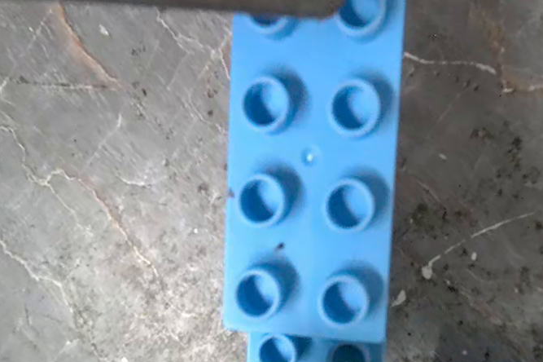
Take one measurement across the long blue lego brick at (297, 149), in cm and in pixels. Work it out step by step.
True size ≈ 3.0 cm
Edge pixels: (228, 146), (395, 155)
Size in pixels = sqrt((395 - 228)^2 + (155 - 146)^2) = 167 px
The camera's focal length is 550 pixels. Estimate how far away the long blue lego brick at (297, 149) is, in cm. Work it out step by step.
Distance from the camera = focal length * true size / size in pixels = 550 * 3.0 / 167 = 9.9 cm
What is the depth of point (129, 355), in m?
0.190
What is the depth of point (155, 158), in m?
0.184
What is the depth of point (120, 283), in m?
0.189
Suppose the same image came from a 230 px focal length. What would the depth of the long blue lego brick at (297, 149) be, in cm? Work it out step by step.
Distance from the camera = focal length * true size / size in pixels = 230 * 3.0 / 167 = 4.1 cm
